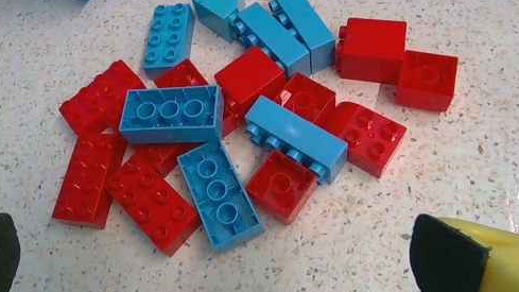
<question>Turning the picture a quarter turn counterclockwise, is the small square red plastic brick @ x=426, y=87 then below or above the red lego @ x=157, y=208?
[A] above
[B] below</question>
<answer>A</answer>
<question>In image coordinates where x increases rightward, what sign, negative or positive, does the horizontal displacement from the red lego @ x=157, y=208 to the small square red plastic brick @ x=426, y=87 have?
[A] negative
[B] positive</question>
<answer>B</answer>
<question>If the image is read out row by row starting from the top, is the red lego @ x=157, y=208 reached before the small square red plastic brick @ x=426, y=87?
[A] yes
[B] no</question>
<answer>B</answer>
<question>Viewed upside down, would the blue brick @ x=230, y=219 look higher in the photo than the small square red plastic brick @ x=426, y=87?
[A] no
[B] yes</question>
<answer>B</answer>
